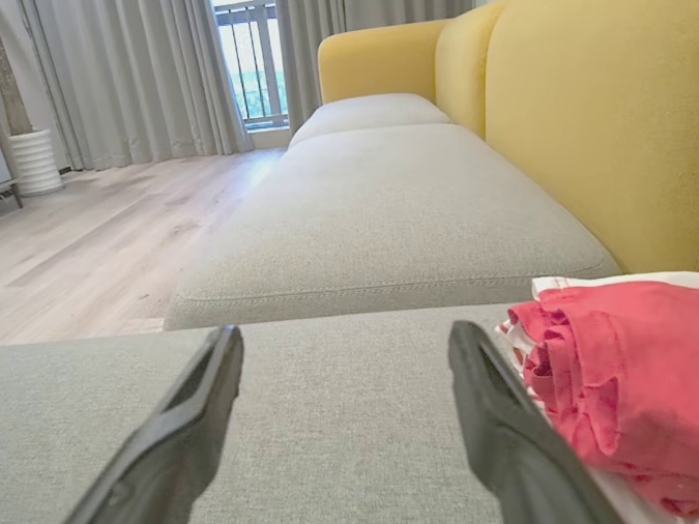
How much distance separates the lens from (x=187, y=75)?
3578mm

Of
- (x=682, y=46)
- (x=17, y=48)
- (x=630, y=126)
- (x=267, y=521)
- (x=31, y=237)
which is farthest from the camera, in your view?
(x=17, y=48)

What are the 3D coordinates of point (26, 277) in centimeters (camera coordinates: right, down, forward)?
(-112.4, 5.2, 174.0)

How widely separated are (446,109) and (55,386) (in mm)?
2035

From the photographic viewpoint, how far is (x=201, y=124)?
369.5cm

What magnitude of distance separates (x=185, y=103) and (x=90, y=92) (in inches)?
27.17

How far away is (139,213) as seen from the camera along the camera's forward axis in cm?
238.2

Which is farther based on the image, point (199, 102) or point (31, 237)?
point (199, 102)

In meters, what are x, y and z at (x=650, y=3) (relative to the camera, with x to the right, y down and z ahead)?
(0.336, -0.288, 0.587)

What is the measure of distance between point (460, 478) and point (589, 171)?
0.616 metres

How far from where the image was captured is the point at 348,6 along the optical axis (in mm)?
3406

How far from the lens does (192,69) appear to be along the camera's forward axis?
3580 mm

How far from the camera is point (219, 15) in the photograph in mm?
3615

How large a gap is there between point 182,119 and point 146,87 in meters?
0.317

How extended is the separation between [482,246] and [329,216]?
0.734 ft

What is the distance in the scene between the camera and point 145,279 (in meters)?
1.601

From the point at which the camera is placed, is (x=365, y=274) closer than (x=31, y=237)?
Yes

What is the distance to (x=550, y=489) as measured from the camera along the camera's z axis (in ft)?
0.232

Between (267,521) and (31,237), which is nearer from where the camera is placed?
(267,521)

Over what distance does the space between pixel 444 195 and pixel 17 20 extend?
145.17 inches

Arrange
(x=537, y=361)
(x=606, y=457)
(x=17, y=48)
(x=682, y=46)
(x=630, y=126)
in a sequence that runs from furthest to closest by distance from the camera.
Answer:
(x=17, y=48)
(x=630, y=126)
(x=682, y=46)
(x=537, y=361)
(x=606, y=457)

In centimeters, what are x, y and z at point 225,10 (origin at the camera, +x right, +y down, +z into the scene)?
(-85.8, -172.5, 360.9)

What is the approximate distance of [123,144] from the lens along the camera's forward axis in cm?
377.0
